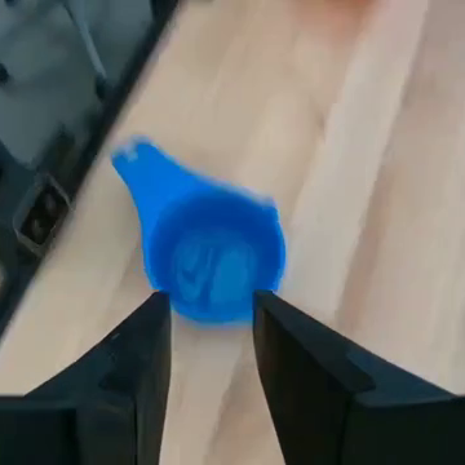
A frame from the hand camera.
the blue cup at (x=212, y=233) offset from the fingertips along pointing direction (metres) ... 0.167
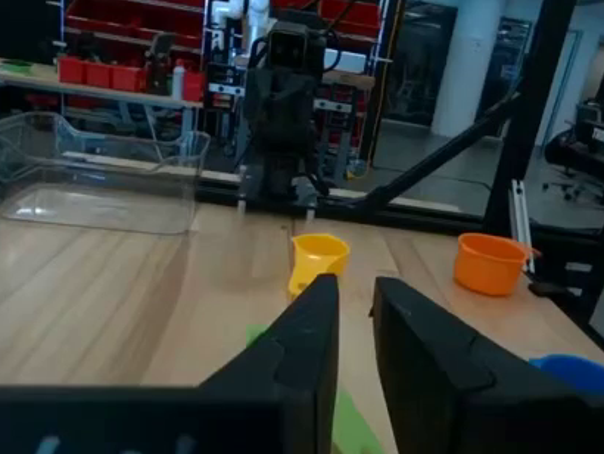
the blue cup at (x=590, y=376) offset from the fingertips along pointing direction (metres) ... 0.222
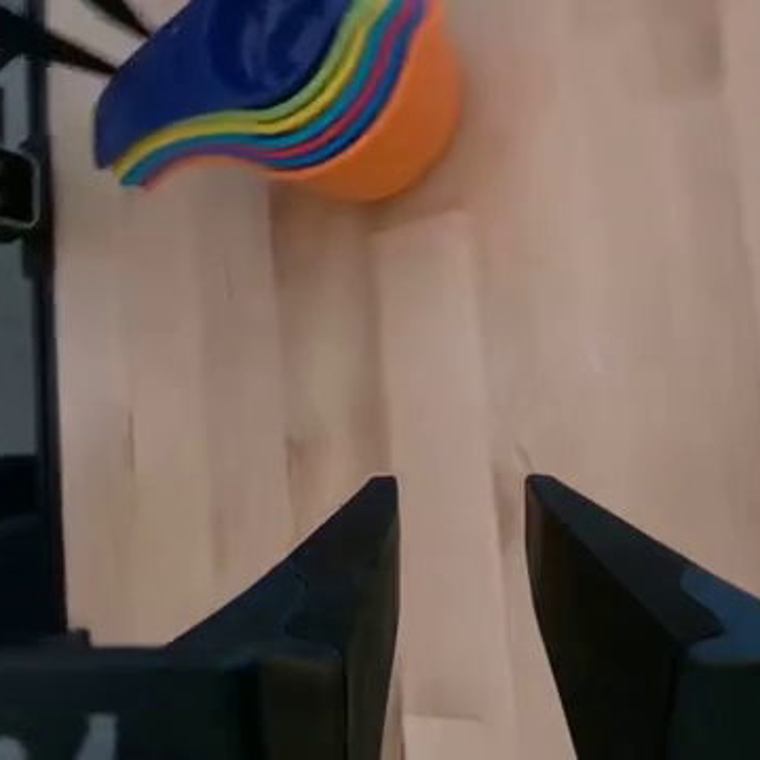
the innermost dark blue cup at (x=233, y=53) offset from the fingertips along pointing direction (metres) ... 0.157
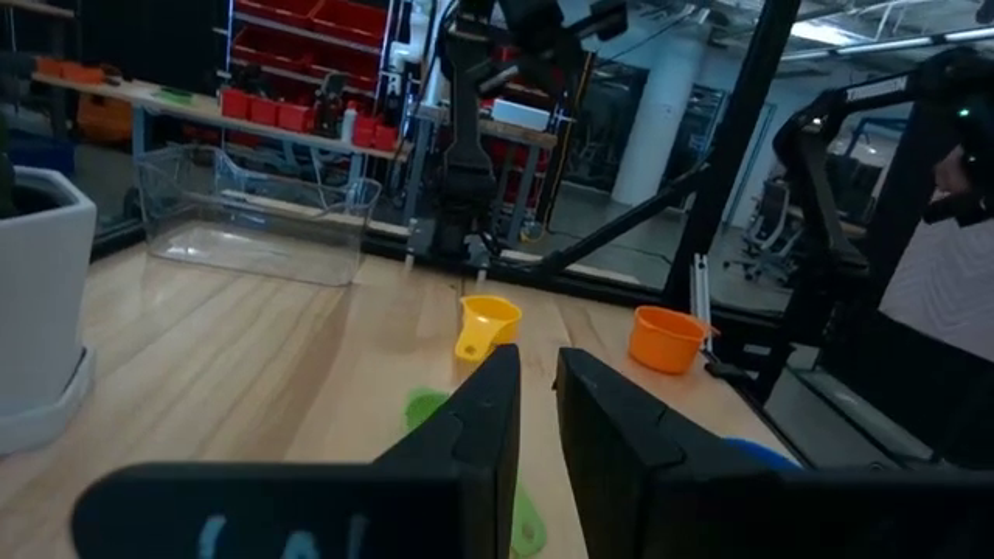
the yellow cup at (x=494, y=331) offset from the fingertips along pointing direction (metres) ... 0.378
